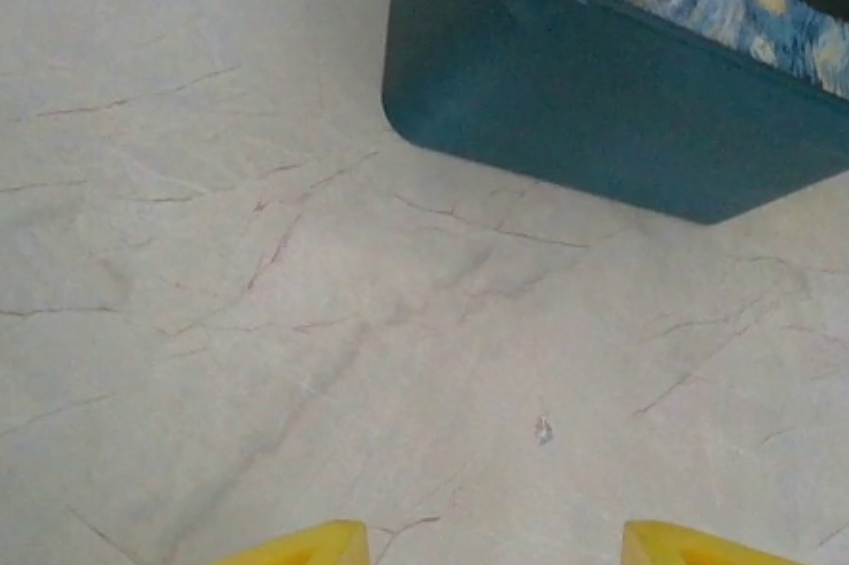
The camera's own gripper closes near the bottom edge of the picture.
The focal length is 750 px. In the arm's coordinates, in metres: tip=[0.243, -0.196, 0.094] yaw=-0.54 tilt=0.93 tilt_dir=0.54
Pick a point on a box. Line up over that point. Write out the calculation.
Box: at (655, 48)
Spot straight below the gripper: (296, 551)
Error right in the image ≈ 0.040 m
Error up in the image ≈ 0.093 m
Image right, in the arm's axes = (cos(yaw), sin(yaw)) = (cos(-0.54), sin(-0.54)) = (0.858, -0.514)
Image up, in the arm's axes = (-sin(yaw), cos(yaw)) = (0.514, 0.858)
Move = error right × image right + error up × image up = 0.040 × (0.858, -0.514) + 0.093 × (0.514, 0.858) = (0.082, 0.059) m
New position = tip + move = (0.243, -0.196) + (0.082, 0.059) = (0.325, -0.137) m
Distance to move = √(0.082² + 0.059²) = 0.101 m
Lined up already (within 0.02 m)? 0.101 ≥ 0.02, so no
